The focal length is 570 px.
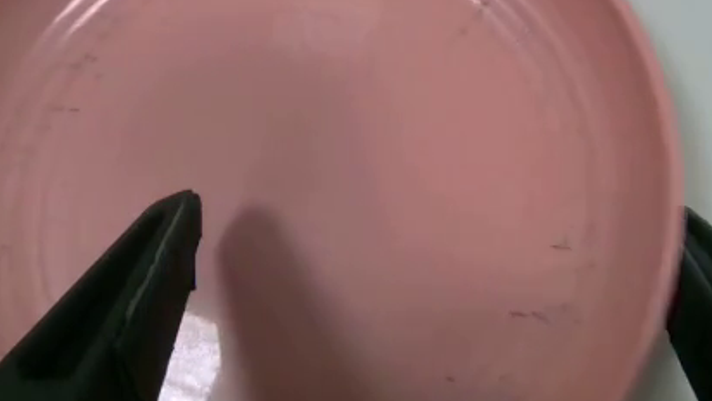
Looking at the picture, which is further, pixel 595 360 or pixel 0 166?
pixel 0 166

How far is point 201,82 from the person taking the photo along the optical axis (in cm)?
16.3

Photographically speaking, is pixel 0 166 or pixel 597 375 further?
pixel 0 166

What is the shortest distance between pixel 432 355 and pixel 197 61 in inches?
4.09

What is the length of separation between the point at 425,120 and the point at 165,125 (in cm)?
7.1

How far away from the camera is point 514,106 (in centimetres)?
14.5

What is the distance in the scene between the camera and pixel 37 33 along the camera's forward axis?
16.5cm

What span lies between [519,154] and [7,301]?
0.138m

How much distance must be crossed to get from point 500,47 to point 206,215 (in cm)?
8.9

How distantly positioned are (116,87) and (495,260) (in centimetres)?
11.4

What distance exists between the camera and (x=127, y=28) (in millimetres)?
167

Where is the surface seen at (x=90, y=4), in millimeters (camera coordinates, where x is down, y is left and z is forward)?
(-57, 77, 168)

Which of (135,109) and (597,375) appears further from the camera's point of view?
(135,109)

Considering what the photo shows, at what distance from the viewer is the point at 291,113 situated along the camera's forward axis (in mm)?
159

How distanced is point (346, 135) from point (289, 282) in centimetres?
4.2

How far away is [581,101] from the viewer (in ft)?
0.448

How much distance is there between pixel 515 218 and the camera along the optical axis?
0.138 metres

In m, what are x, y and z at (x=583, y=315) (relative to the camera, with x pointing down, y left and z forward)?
(0.026, -0.051, 0.125)

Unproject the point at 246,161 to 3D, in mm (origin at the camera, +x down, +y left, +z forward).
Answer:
(-11, 30, 158)

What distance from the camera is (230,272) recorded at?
15.2 centimetres

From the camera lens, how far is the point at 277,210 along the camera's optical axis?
15.5 centimetres
